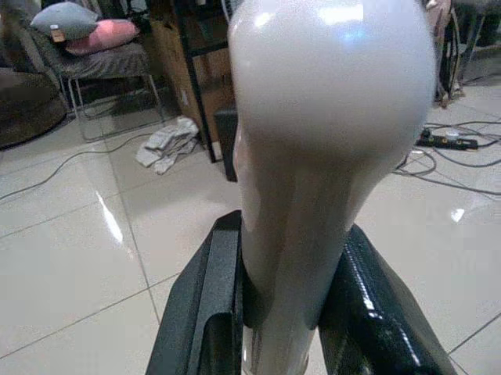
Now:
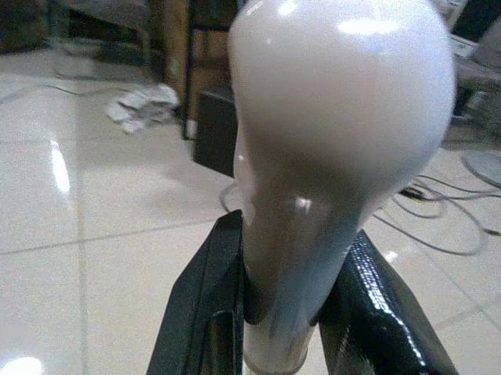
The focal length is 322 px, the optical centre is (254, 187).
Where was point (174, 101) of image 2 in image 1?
[194, 130]
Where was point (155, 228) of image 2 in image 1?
hidden
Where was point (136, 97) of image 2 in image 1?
[158, 137]
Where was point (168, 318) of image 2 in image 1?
on the gripper
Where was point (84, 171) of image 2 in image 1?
[132, 220]
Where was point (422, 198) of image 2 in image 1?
[475, 146]
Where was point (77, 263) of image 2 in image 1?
[150, 308]
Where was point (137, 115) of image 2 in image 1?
[164, 153]
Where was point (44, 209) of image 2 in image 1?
[108, 266]
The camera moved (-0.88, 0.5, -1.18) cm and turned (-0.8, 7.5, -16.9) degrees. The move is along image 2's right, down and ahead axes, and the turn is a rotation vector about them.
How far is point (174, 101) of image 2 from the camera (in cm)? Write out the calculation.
In image 1: (194, 130)
Lens distortion: small
With the camera's turn undone = (194, 130) rotated by (0.8, -7.5, 16.9) degrees = (170, 102)
Shift in x = 170 - 174 = -4 px, too small to triangulate
Estimated depth ~ 129.5 cm
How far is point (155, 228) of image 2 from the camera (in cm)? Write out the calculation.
In image 1: hidden, so can't triangulate
Estimated depth ~ 90.6 cm
